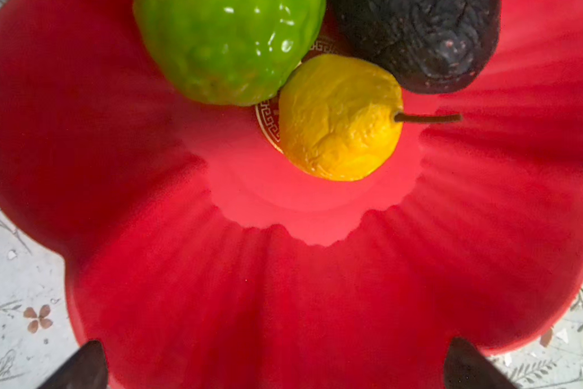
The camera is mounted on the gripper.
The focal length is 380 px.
Prompt: Please say whether the small yellow fruit at <338, 118> appears left or right of the fruit bowl at <493, 245> in the photo.
Response: Left

Prompt: For the small yellow fruit at <338, 118> to reach the fruit bowl at <493, 245>, which vertical direction in the image does it need to move?
Response: Down

